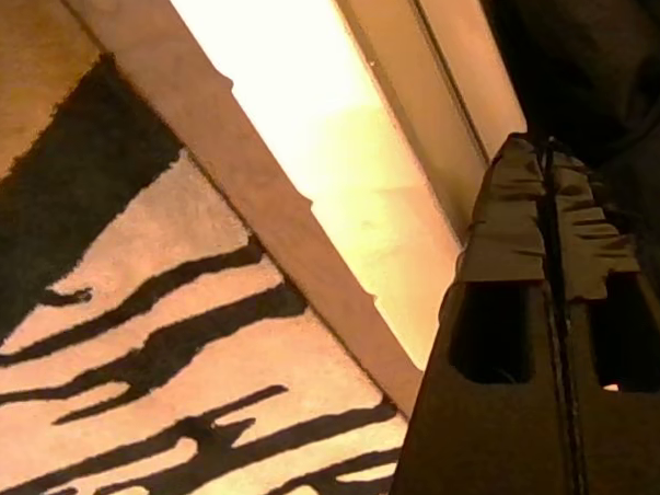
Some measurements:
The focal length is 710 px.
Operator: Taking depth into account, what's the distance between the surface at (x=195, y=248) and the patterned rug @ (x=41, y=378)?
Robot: 228 millimetres
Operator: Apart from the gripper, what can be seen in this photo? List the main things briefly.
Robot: a patterned rug, a bright pale strip, dark fabric-like material
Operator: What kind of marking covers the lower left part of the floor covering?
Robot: dark, irregular zebra-like stripes
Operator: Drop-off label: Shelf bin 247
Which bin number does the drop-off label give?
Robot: The label gives bin number 247.
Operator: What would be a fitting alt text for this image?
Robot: A gripper reaches in over a boldly patterned rug beside a brightly lit pale surface.
